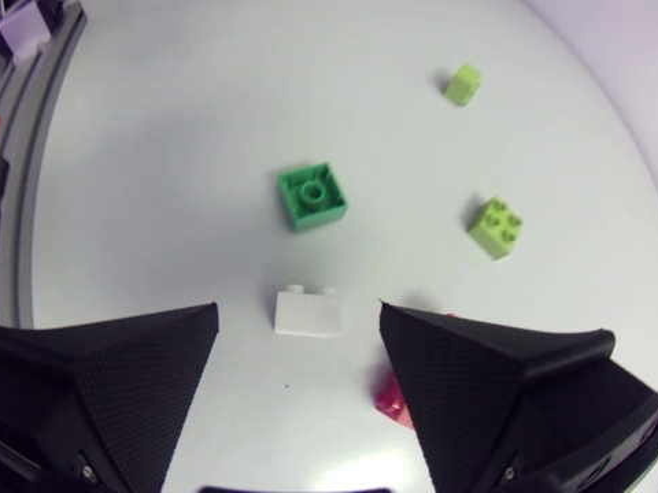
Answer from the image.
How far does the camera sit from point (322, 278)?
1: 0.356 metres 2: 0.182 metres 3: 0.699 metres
2: 0.182 metres
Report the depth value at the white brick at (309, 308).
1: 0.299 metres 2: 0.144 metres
2: 0.144 metres
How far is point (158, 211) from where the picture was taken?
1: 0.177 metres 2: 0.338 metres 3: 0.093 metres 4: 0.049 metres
1: 0.177 metres
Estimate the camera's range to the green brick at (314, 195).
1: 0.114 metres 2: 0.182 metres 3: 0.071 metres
2: 0.182 metres
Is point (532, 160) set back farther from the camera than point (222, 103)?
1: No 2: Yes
2: Yes
